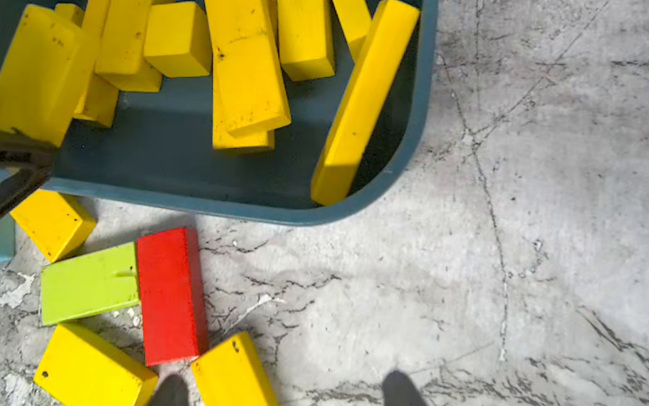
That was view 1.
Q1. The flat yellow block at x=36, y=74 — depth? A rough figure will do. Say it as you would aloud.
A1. seventeen centimetres

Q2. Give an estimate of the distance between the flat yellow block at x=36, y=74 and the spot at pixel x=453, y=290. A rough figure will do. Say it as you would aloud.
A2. twenty centimetres

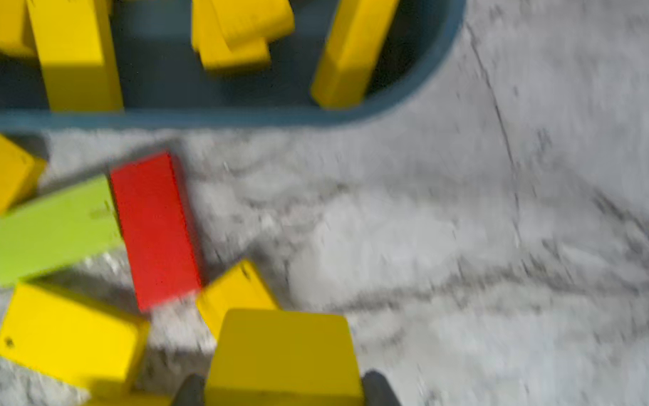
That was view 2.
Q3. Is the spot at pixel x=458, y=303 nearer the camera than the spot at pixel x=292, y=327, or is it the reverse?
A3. the spot at pixel x=292, y=327

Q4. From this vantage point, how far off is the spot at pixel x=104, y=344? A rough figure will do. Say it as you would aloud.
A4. twenty-one centimetres

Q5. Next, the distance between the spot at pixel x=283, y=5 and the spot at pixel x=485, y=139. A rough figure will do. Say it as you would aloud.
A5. eleven centimetres

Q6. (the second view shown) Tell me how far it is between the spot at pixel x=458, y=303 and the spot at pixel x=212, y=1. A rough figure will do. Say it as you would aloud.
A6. sixteen centimetres

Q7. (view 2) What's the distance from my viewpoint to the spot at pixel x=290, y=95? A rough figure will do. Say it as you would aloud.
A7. twenty-three centimetres

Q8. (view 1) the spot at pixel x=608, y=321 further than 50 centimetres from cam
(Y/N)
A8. N

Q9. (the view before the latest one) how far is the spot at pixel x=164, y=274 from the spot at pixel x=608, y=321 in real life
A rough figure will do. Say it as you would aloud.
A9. twenty-one centimetres

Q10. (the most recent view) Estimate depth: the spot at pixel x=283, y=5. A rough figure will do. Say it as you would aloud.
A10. nineteen centimetres

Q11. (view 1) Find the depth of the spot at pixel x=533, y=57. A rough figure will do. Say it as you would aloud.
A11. twenty-four centimetres

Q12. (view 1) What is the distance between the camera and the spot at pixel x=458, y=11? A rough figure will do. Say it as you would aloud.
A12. twenty-five centimetres

